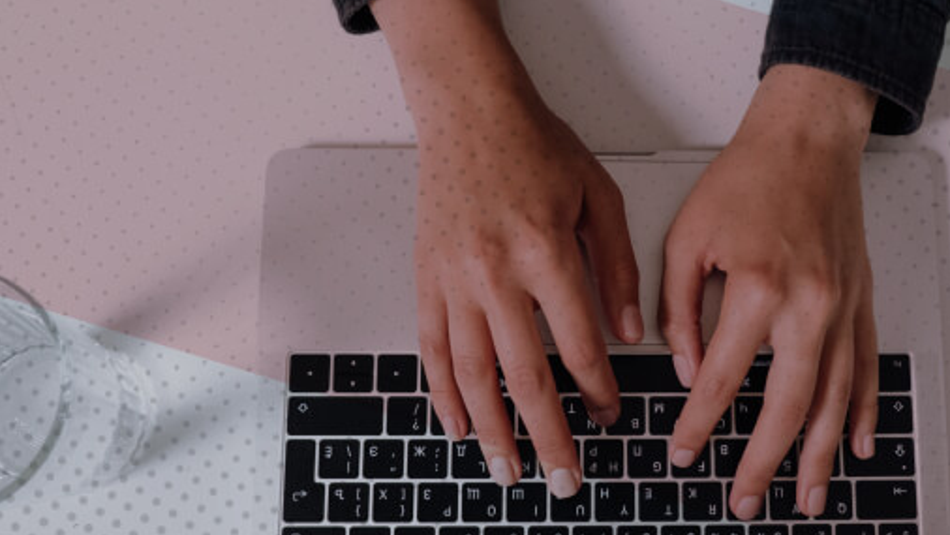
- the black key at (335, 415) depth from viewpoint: 482 mm
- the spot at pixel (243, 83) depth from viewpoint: 526 mm
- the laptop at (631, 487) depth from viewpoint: 478 mm
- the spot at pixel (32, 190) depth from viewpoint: 519 mm
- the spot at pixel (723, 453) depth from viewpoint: 482 mm
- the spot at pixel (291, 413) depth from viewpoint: 482 mm
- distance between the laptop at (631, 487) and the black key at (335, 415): 135 mm
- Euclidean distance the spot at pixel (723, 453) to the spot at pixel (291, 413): 192 mm
